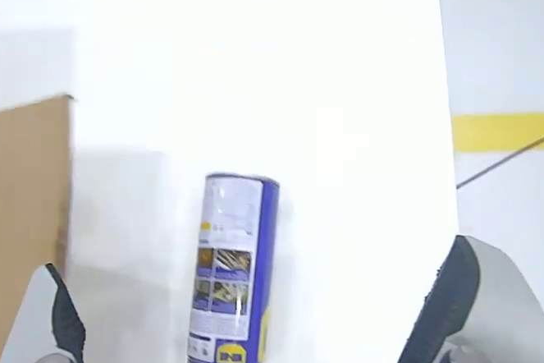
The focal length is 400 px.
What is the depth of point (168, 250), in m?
0.38
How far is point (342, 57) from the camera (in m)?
0.39
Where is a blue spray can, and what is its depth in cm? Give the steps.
Position in the image: (232, 285)
Opposite edges: (193, 291), (268, 298)
Apparent span = √((268 − 193)² + (298 − 291)²) = 75 px
Actual span ≈ 6.0 cm
Depth = focal length × actual span / apparent span = 400 × 6.0 / 75 = 32.0 cm
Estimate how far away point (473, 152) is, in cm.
94.3
